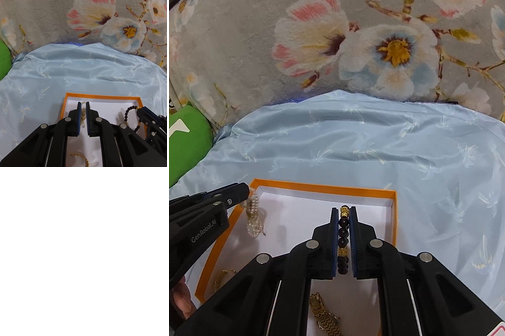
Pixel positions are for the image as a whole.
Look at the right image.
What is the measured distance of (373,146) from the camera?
0.835ft

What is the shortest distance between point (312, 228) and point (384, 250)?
132 mm

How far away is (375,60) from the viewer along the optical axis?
263mm

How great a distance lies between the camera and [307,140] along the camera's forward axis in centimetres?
29.6

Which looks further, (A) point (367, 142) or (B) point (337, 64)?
(B) point (337, 64)

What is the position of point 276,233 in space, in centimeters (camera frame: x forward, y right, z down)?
(18.5, -8.0, 8.4)

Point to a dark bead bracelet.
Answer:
(343, 232)

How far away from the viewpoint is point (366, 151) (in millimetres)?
255

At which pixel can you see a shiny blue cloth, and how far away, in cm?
[394, 145], 24.5 cm

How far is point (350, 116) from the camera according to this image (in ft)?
0.913

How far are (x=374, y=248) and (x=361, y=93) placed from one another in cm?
33.7

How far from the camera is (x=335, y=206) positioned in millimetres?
204

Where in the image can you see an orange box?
(390, 207)

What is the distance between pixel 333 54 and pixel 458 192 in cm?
33.4

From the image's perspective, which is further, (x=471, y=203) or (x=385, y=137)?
(x=385, y=137)

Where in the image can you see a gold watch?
(326, 315)

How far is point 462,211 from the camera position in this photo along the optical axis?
15.1 cm

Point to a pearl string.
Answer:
(253, 214)

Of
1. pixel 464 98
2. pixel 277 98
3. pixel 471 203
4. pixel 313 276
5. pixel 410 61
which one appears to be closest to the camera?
pixel 313 276

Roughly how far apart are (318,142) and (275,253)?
0.656ft

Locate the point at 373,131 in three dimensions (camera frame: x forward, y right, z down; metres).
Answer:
(0.265, 0.062, -0.063)

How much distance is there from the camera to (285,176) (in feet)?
0.883
